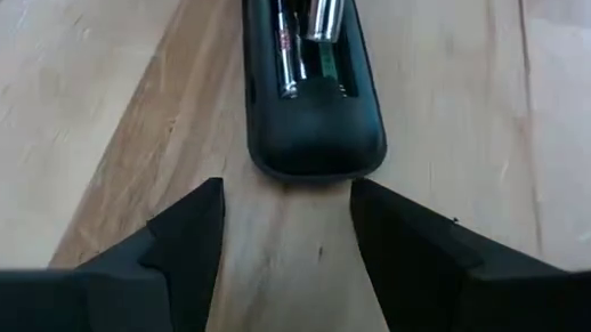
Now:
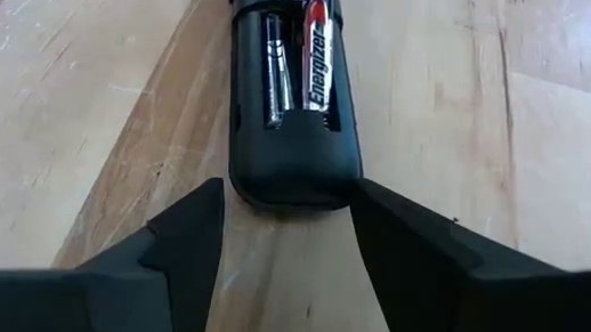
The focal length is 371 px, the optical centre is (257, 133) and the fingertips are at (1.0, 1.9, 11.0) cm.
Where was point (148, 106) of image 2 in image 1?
[160, 67]
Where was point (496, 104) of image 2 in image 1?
[512, 49]
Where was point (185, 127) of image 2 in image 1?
[196, 82]
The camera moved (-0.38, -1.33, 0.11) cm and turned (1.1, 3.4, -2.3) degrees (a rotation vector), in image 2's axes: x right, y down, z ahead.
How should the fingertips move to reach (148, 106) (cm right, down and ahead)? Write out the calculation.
Same point in image 1: (160, 67)
Lens distortion: small
With the camera's turn undone = (160, 67) rotated by (-1.1, -3.4, 2.3) degrees = (139, 69)
Shift in y = 69 - 106 = -37 px
Pixels from centre = 69 - 133 = -64 px
Depth = (focal length * move down - pixels from centre * move ahead) / shift = (371 * (-1.33) - (-64) * 0.11) / (-37) = (-493.43 - (-7.04)) / (-37) = -486.39 / (-37) = 13.1 cm
Right of the camera = (x - centre x) * depth / focal length = (148 - 257) * 13.1 / 371 = -3.8 cm
Down from the camera = (y - centre y) * depth / focal length = (106 - 133) * 13.1 / 371 = -1.0 cm
Offset = (right, down, depth) - fingertips = (-3.8, -1.0, 13.1) - (1.0, 1.9, 11.0) = (-4.8, -2.9, 2.1) cm
Is that point where the fingertips would close? no
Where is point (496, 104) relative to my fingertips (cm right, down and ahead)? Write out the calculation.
Same point in image 1: (512, 49)
Lens distortion: small
With the camera's turn undone = (512, 49) rotated by (-1.1, -3.4, 2.3) degrees = (483, 69)
Shift in y = 69 - 104 = -35 px
Pixels from centre = 69 - 133 = -64 px
Depth = (focal length * move down - pixels from centre * move ahead) / shift = (371 * (-1.33) - (-64) * 0.11) / (-35) = (-493.43 - (-7.04)) / (-35) = -486.39 / (-35) = 13.9 cm
Right of the camera = (x - centre x) * depth / focal length = (496 - 257) * 13.9 / 371 = 9.0 cm
Down from the camera = (y - centre y) * depth / focal length = (104 - 133) * 13.9 / 371 = -1.1 cm
Offset = (right, down, depth) - fingertips = (9.0, -1.1, 13.9) - (1.0, 1.9, 11.0) = (8.0, -3.0, 2.9) cm
Is that point where the fingertips would close? no
